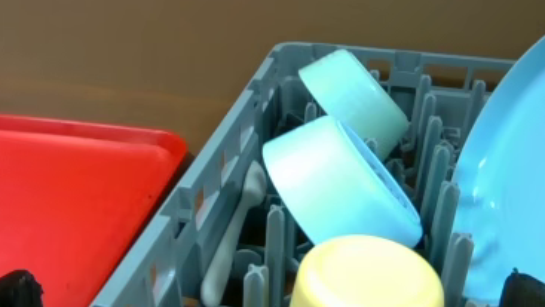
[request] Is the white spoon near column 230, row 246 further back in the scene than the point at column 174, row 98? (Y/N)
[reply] N
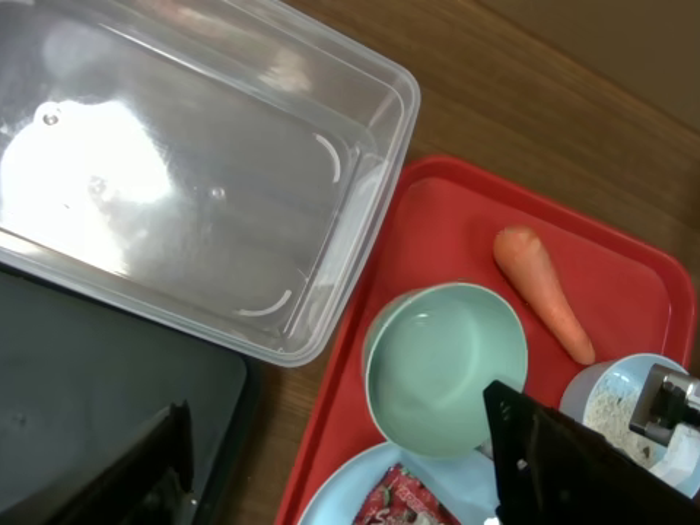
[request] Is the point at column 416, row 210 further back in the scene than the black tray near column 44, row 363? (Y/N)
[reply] Y
